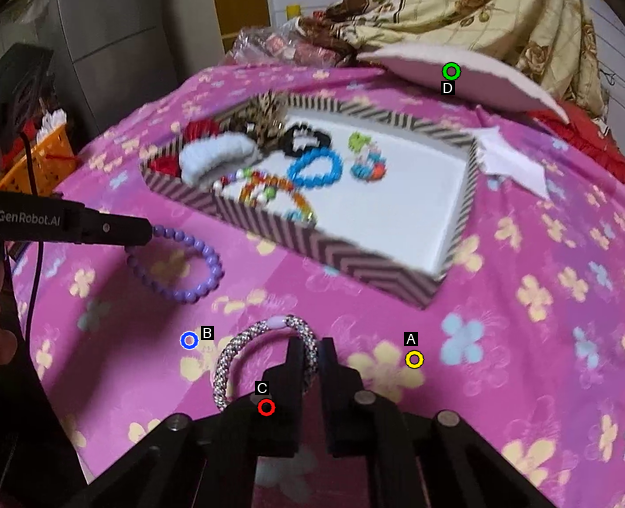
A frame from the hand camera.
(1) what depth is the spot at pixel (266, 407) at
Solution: approximately 2.8 inches
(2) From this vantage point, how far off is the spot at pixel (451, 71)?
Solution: approximately 14.7 inches
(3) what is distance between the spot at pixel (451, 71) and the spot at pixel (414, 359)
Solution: approximately 20.0 inches
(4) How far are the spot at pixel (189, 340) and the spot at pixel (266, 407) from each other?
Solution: approximately 4.6 inches
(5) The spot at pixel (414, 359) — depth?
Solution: approximately 5.8 inches
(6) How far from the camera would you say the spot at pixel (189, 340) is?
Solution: approximately 6.5 inches
